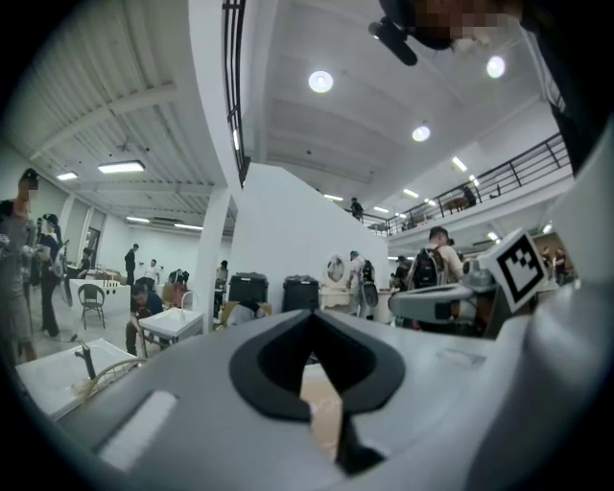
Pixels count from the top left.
How far does the camera sit from pixel x=305, y=160? No need to be exact. Say it as you would aloud. -> five hundred eighty-four centimetres
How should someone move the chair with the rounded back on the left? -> Grip it firmly by its frame and lift it clear of the floor, watching for people nearby.
Depth difference? pixel x=290, y=155 vs. pixel x=229, y=185. No need to be exact. Say it as you would aloud. -> three hundred sixty centimetres
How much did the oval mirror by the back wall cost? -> Can't tell from the photo.
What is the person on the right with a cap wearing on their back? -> A dark backpack.
